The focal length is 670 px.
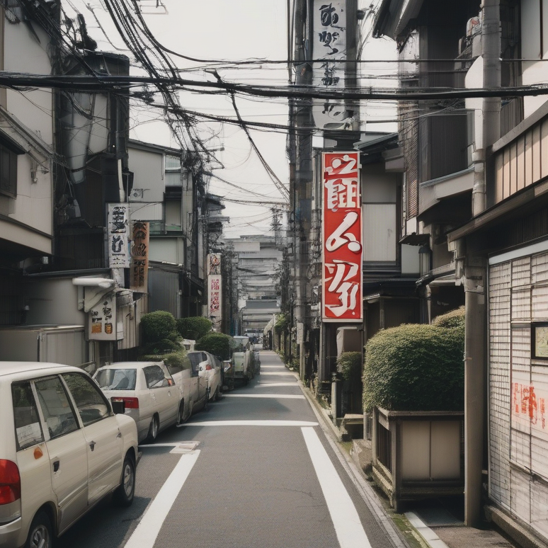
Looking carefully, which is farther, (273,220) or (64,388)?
(273,220)

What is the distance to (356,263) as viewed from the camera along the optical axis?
56.2ft

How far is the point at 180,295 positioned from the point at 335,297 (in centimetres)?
1911

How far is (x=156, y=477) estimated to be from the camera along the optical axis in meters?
10.2

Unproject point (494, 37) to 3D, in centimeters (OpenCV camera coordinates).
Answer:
(242, -260, 745)

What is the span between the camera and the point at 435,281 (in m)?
14.0

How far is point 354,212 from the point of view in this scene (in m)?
17.0

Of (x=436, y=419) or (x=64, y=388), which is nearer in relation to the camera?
(x=64, y=388)

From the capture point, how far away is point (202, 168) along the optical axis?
36.2 m

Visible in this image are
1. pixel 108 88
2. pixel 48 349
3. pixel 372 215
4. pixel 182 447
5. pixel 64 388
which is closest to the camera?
pixel 64 388

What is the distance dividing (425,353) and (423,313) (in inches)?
321

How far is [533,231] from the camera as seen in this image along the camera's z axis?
20.7ft

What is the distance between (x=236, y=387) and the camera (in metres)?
30.2

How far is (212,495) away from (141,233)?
55.7ft

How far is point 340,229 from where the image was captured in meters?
17.1

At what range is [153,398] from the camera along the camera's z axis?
44.4 ft

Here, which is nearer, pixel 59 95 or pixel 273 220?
pixel 59 95

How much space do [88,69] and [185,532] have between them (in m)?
6.50

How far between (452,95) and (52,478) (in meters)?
5.77

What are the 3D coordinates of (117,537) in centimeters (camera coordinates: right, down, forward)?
(-165, 279, 703)

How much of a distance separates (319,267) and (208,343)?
29.4 feet

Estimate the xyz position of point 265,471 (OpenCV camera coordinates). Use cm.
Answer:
(-14, 314, 1059)

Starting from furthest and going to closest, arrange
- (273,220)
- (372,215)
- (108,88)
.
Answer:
(273,220), (372,215), (108,88)
